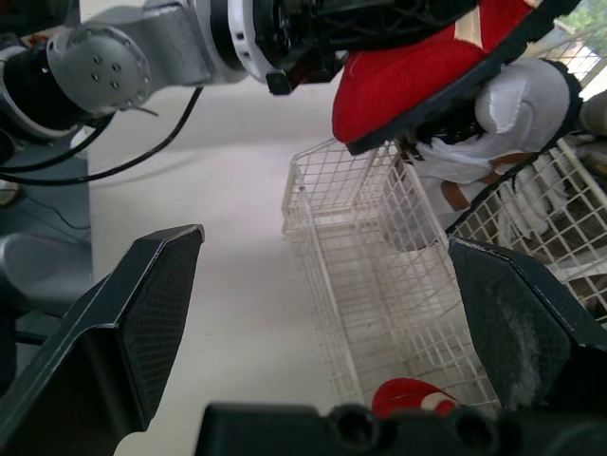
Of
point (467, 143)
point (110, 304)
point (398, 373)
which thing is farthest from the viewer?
point (398, 373)

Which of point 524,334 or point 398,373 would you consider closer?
point 524,334

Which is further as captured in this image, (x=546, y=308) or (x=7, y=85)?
(x=7, y=85)

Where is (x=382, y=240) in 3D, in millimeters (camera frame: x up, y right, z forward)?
(-13, 72, 340)

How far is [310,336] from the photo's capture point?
11.32 inches

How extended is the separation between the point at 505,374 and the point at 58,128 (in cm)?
29.1

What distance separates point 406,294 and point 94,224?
0.278 m

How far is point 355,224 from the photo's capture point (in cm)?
34.7

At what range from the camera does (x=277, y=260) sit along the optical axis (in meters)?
0.320

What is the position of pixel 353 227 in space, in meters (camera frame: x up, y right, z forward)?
(0.000, 0.045, 0.345)

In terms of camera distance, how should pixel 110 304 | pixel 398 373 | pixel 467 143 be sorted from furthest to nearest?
pixel 398 373 > pixel 467 143 > pixel 110 304

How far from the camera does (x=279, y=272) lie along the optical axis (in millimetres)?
314

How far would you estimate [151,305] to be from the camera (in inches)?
2.71

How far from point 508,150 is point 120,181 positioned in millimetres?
322

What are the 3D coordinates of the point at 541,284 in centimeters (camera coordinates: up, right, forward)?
(-1.1, 4.5, 6.9)

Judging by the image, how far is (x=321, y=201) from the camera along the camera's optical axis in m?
0.358

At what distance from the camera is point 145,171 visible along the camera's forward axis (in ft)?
1.163

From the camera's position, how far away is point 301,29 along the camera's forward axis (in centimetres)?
18.0

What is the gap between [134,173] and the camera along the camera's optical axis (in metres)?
0.352

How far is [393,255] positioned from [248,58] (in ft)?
0.690

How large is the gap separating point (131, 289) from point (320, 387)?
0.233 m

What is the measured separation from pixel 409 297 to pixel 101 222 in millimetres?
276
